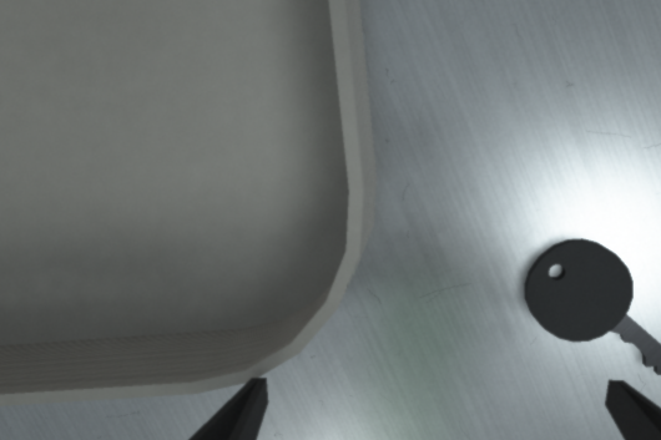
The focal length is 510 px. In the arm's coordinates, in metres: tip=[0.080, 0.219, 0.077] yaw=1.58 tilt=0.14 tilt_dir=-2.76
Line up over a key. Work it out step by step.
Key: pixel (590, 299)
Going straight down, the gripper lands at: (432, 331)
Gap right in the image ≈ 0.039 m
Gap up in the image ≈ 0.011 m
Image right, in the arm's axes = (cos(yaw), sin(yaw)) = (cos(1.58), sin(1.58)) = (-0.009, 1.000)
Image up, in the arm's axes = (-sin(yaw), cos(yaw)) = (-1.000, -0.009)
Move = gap right × image right + gap up × image up = 0.039 × (-0.009, 1.000) + 0.011 × (-1.000, -0.009) = (-0.011, 0.039) m
Target = tip + move = (0.080, 0.219) + (-0.011, 0.039) = (0.069, 0.258) m
Distance to move = √((-0.011)² + 0.039²) = 0.041 m
Lined up before the move (within 0.02 m)? 0.041 ≥ 0.02, so no
